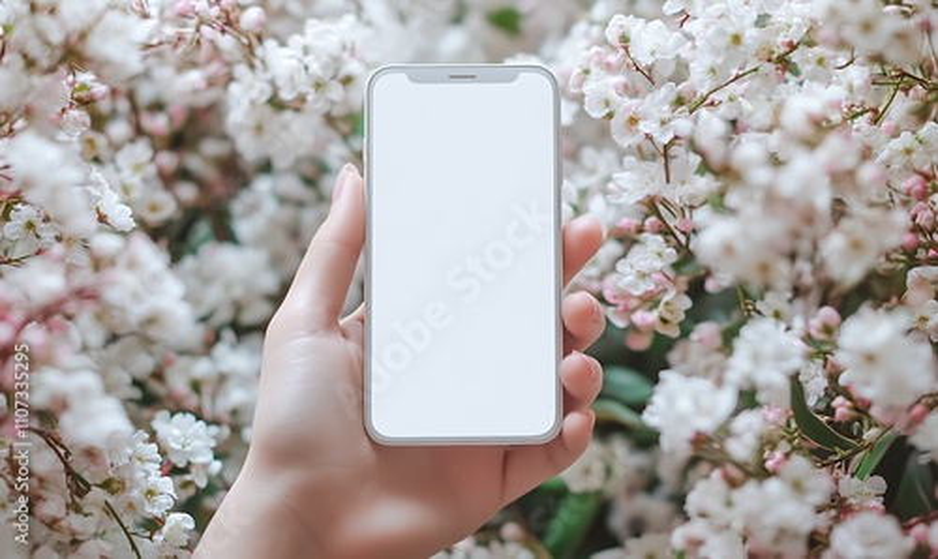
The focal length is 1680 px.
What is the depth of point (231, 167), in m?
0.87
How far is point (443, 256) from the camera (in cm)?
67.3
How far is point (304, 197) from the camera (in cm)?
85.5
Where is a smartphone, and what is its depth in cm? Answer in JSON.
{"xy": [462, 254], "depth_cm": 67.4}
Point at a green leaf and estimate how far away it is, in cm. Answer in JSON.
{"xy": [816, 423], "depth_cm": 59.3}
